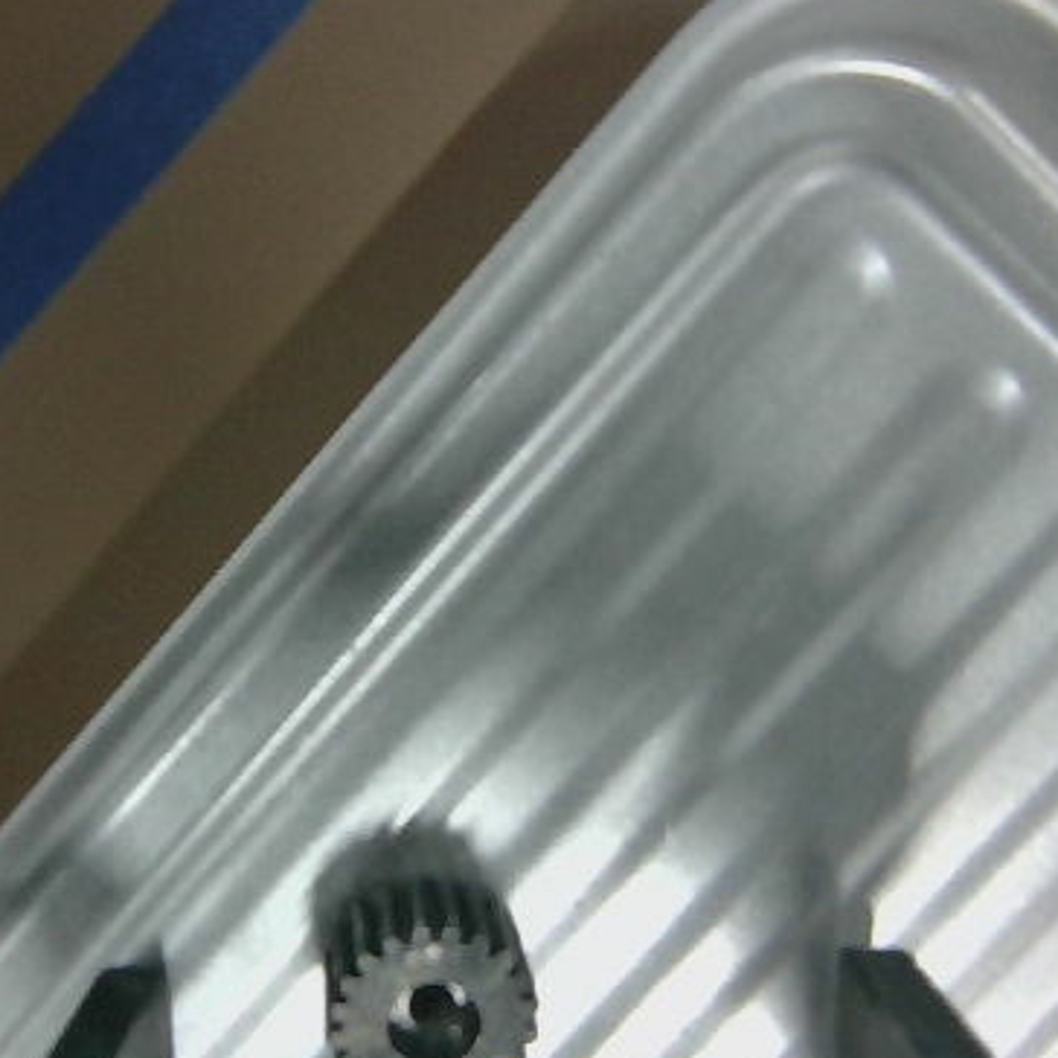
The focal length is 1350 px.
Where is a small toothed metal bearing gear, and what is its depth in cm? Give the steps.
Position in the image: (428, 969)
Edge pixels: (326, 980), (526, 967)
Size in the image = √((526 - 326)² + (980 - 967)²) = 200 px
Physical size ≈ 2.0 cm
Depth = focal length × physical size / size in the image = 1350 × 2.0 / 200 = 13.5 cm
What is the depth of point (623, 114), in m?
0.118
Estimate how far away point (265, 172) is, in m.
0.132
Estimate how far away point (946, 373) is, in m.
0.138
